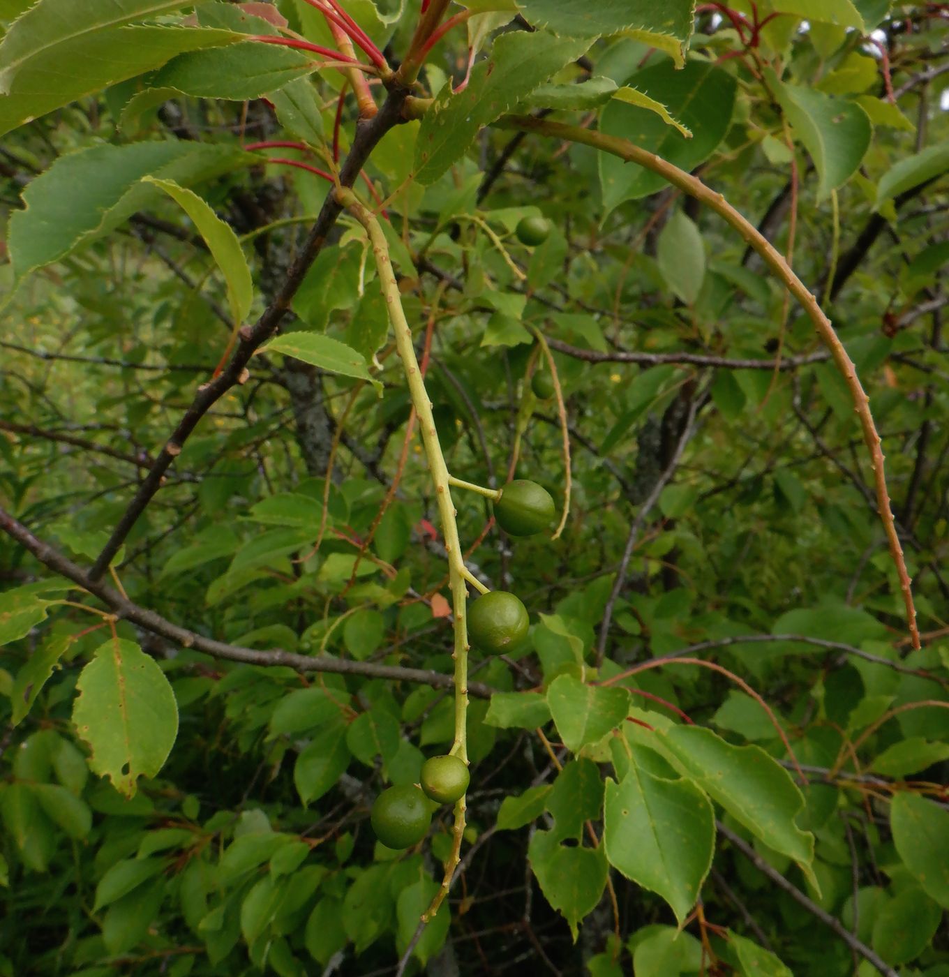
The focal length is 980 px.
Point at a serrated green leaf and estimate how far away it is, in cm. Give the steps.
Position in the image: (104, 192)
Endpoints: (10, 236), (250, 153)
Span in pixels = sqrt((250 - 10)^2 + (236 - 153)^2) = 254 px
Real span ≈ 3.9 cm
Depth = focal length * real span / span in pixels = 980 * 3.9 / 254 = 15.0 cm
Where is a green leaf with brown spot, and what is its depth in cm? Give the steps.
Position in the image: (125, 714)
Endpoints: (117, 638), (133, 794)
Span in pixels = sqrt((133 - 117)^2 + (794 - 638)^2) = 157 px
Real span ≈ 2.8 cm
Depth = focal length * real span / span in pixels = 980 * 2.8 / 157 = 17.5 cm
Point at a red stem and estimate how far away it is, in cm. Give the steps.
Position in the image: (303, 47)
Endpoints: (252, 35), (358, 61)
Span in pixels = sqrt((358 - 252)^2 + (61 - 35)^2) = 109 px
Real span ≈ 1.5 cm
Depth = focal length * real span / span in pixels = 980 * 1.5 / 109 = 13.5 cm
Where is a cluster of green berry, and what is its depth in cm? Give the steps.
Position in the image: (488, 637)
Endpoints: (400, 848), (541, 488)
Span in pixels = sqrt((541 - 400)^2 + (848 - 488)^2) = 387 px
Real span ≈ 5.6 cm
Depth = focal length * real span / span in pixels = 980 * 5.6 / 387 = 14.2 cm
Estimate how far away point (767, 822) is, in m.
0.17
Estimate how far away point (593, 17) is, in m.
0.12
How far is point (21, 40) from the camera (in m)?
0.12
